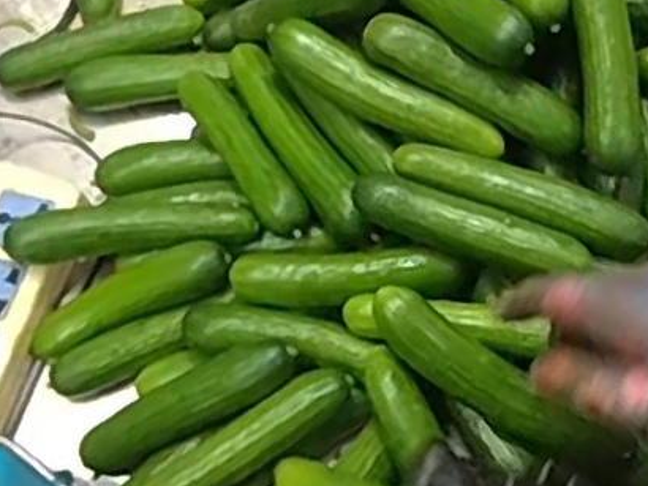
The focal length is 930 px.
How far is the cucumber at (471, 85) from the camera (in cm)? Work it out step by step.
Opposite edges: (365, 26), (580, 141)
Physical size ≈ 13.7 cm
Size in the image = √((580 − 365)² + (141 − 26)²) = 244 px
Depth = focal length × physical size / size in the image = 930 × 13.7 / 244 = 52.2 cm
